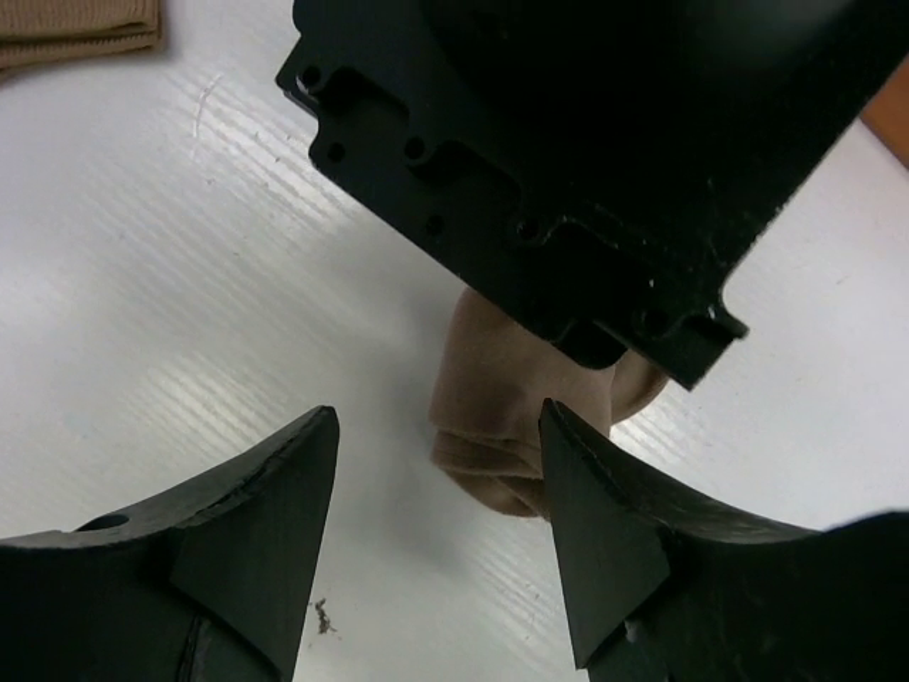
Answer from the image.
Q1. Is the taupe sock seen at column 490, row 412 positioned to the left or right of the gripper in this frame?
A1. right

